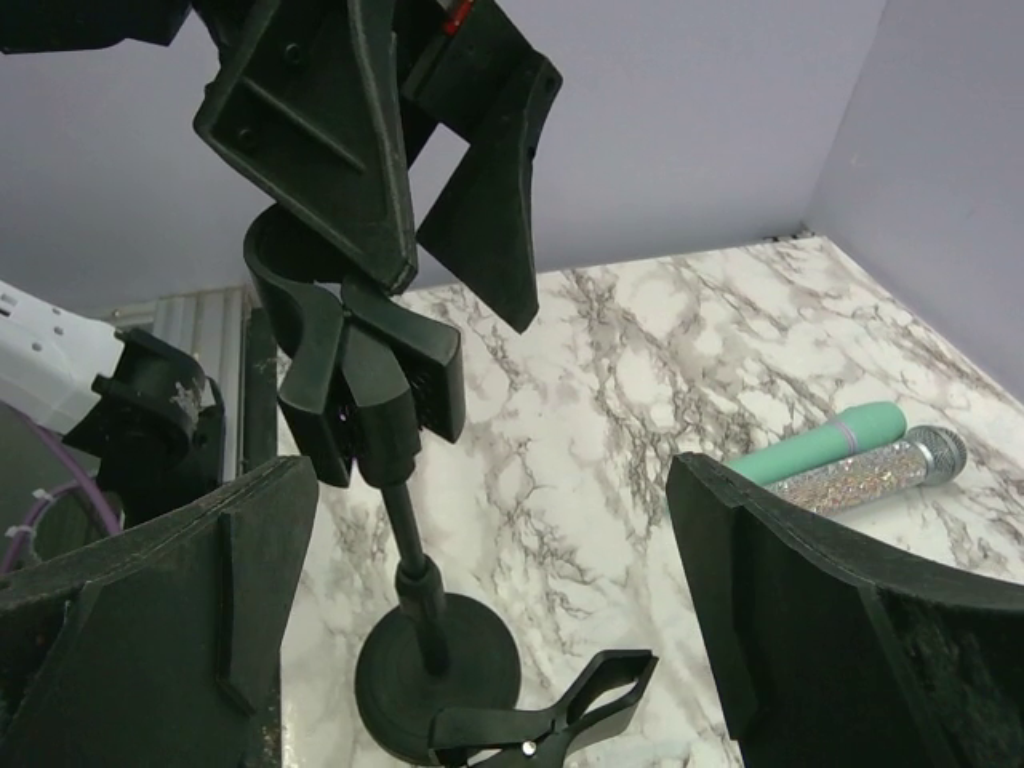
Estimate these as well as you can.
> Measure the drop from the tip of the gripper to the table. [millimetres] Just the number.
318
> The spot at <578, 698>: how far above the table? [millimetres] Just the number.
230
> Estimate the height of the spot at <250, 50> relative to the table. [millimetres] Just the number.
374
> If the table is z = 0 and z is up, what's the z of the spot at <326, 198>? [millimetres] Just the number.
340
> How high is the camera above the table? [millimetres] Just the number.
438
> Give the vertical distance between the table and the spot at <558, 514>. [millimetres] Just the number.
0
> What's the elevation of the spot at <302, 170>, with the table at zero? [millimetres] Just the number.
344
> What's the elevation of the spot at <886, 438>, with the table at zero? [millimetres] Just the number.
33
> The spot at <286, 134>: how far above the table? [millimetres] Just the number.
351
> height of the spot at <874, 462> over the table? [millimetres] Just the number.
36
